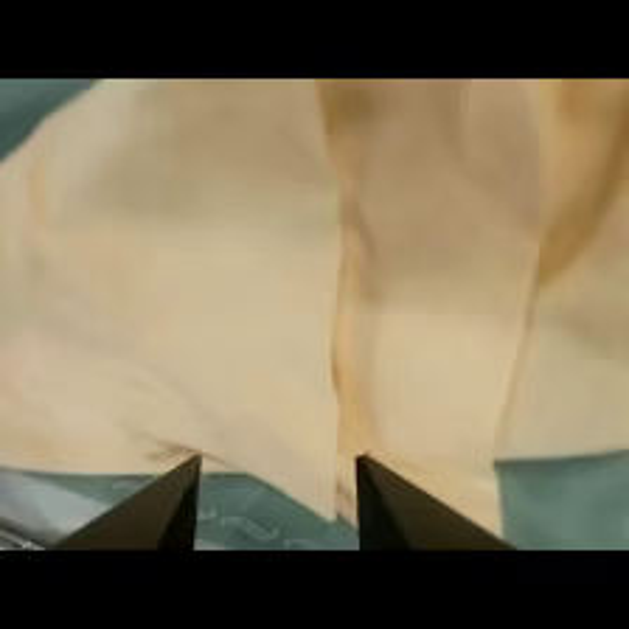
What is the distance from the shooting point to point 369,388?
0.233 metres

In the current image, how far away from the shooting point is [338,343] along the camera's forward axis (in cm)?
23.3

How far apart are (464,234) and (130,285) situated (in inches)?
5.35

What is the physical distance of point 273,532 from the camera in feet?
0.963

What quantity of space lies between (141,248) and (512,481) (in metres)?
0.161

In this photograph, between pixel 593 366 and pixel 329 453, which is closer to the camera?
pixel 593 366

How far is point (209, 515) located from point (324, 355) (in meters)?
0.118

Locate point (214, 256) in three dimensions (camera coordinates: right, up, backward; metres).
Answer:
(-0.022, 0.035, -0.240)

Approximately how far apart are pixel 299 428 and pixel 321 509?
0.040m

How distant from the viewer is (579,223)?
17.6cm

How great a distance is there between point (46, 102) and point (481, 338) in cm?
18.4

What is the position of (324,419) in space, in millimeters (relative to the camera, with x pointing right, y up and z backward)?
(20, -27, -249)

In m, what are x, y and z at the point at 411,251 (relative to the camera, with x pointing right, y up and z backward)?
(0.044, 0.032, -0.204)

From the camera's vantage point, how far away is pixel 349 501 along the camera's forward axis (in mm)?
261

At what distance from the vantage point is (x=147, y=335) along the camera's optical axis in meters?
0.271

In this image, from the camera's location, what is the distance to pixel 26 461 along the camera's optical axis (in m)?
0.336

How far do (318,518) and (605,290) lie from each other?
149 mm

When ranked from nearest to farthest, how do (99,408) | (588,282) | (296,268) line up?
(588,282) < (296,268) < (99,408)

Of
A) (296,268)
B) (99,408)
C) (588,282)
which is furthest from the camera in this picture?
(99,408)

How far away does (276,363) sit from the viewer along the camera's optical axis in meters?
0.248

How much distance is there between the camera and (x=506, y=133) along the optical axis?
17.6 cm

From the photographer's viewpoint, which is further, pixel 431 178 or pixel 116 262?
pixel 116 262
